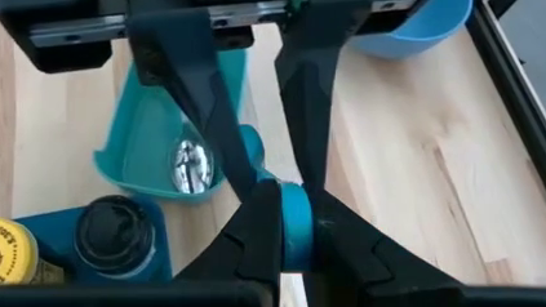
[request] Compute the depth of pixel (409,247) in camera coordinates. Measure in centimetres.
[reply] 38.4cm
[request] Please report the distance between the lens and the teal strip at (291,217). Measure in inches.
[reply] 3.5in
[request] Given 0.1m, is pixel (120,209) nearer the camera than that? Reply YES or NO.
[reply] NO
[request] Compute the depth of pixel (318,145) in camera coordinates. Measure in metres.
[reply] 0.168m
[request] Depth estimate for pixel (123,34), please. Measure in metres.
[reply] 0.165m
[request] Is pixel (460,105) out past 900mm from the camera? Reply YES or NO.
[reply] NO
